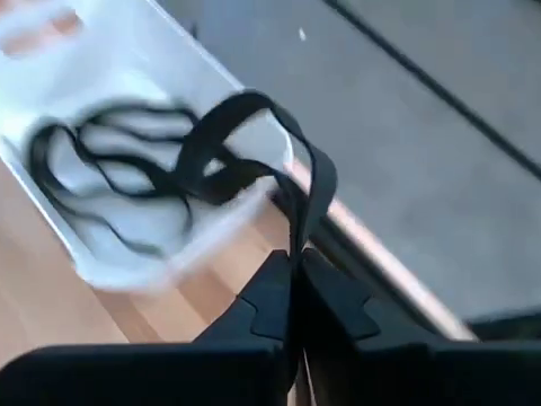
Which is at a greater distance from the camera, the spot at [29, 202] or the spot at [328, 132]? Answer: the spot at [328, 132]
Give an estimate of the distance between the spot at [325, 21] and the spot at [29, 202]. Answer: 174.5 centimeters
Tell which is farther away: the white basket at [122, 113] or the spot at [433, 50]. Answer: the spot at [433, 50]
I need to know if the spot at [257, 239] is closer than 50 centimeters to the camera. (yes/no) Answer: yes
